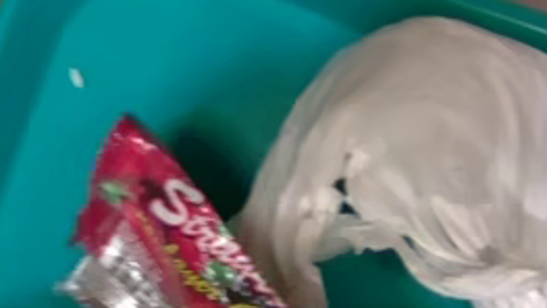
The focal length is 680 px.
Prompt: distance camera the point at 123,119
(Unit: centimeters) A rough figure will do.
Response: 14 cm

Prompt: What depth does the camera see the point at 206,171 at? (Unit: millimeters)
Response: 188 mm

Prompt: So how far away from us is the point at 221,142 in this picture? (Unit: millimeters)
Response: 187 mm

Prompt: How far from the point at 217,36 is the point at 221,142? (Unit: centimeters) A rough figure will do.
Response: 3 cm

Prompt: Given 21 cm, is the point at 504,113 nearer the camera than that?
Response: yes

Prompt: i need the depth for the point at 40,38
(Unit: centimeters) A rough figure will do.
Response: 19 cm

